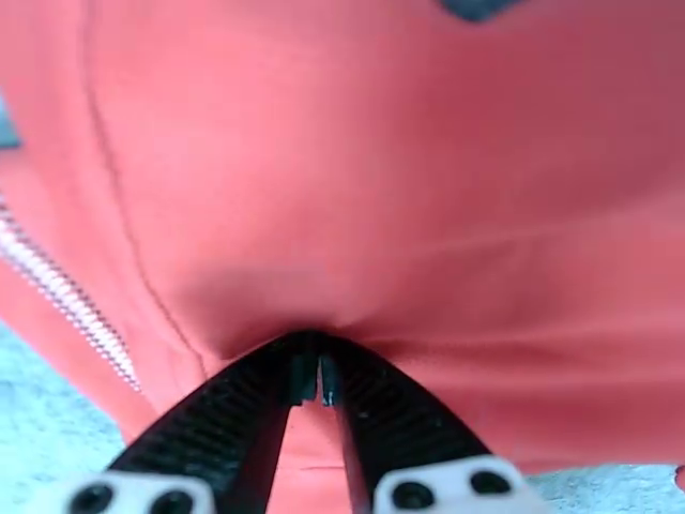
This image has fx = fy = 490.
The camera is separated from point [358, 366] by 0.110m.
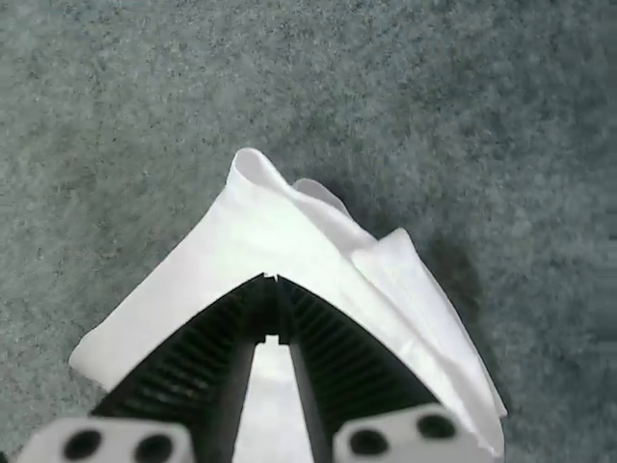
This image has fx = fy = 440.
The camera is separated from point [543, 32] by 0.184m.
